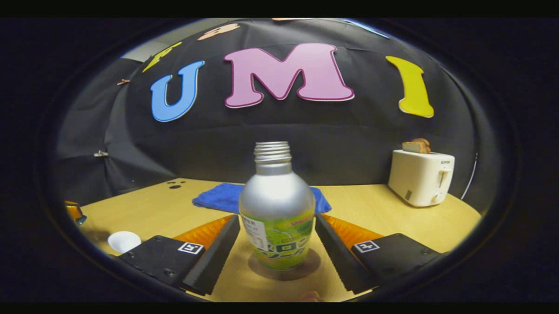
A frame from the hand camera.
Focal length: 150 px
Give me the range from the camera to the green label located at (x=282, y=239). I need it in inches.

About 4.1 inches.

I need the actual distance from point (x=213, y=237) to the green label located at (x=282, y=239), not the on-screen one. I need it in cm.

I'd say 5.7 centimeters.

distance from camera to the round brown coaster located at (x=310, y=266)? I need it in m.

I'd estimate 0.145 meters.

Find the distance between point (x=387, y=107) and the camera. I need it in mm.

It's 338 millimeters away.

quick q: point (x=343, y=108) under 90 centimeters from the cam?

yes

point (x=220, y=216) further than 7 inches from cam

yes

